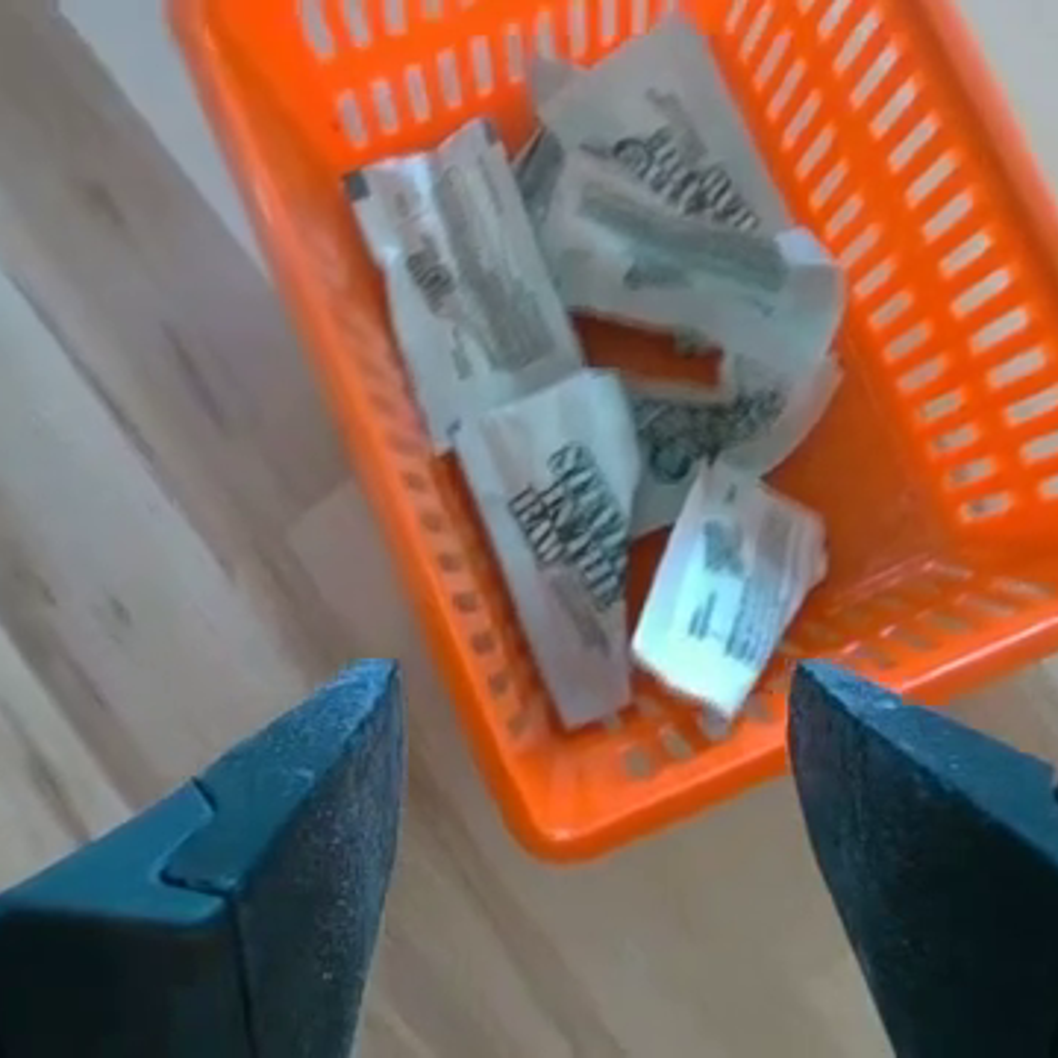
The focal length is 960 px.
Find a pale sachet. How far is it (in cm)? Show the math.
Pixel: (545, 451)
Opposite edges: (530, 397), (631, 664)
Size in the image = sqrt((631 - 530)^2 + (664 - 397)^2) = 285 px
True size: about 5.5 cm
Depth = focal length * true size / size in the image = 960 * 5.5 / 285 = 18.5 cm
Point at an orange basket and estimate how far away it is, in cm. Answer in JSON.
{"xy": [988, 474], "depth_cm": 17.6}
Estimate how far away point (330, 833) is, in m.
0.08
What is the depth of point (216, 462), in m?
0.20
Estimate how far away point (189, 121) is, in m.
0.21
